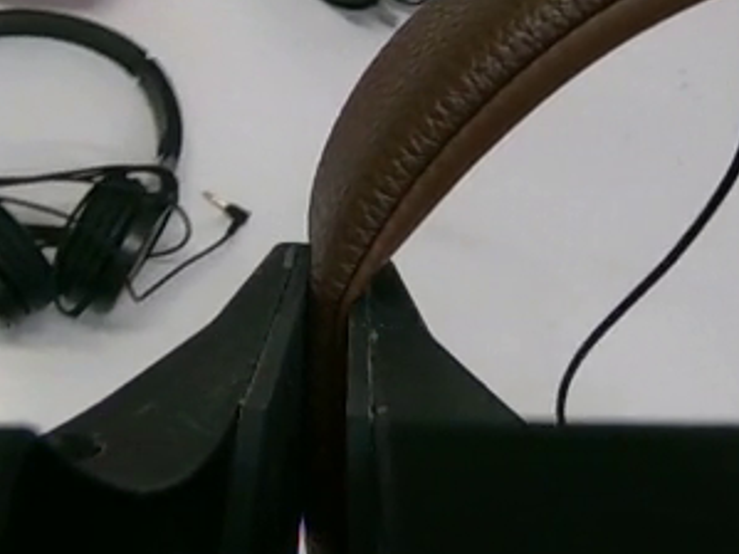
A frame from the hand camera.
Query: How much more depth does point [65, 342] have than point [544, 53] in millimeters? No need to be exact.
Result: 381 mm
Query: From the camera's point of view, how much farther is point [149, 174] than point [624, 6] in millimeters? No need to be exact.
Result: 387 mm
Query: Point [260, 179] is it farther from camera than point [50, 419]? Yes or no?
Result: yes
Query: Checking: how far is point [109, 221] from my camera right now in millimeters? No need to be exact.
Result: 445 mm
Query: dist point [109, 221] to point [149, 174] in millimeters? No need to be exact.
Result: 58 mm
